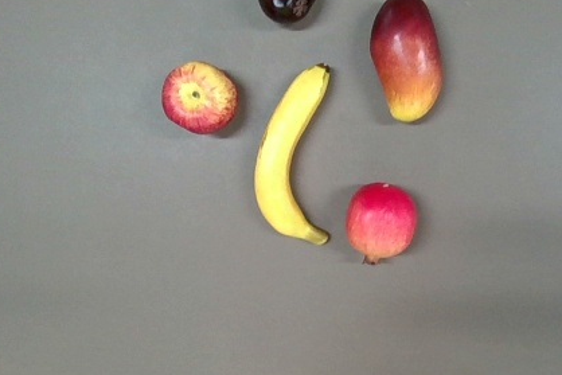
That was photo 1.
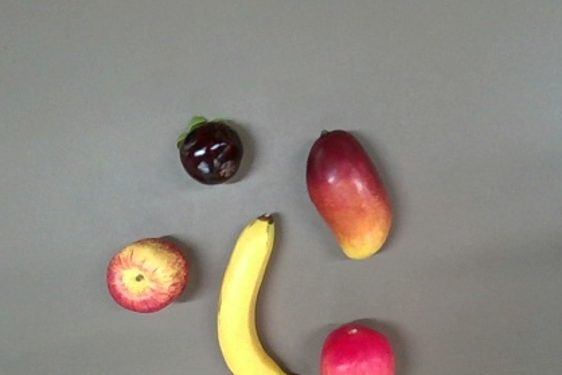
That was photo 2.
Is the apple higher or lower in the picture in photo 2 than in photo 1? lower
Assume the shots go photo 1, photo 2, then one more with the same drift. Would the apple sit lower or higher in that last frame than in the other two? lower
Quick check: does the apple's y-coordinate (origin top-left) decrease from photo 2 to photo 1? yes
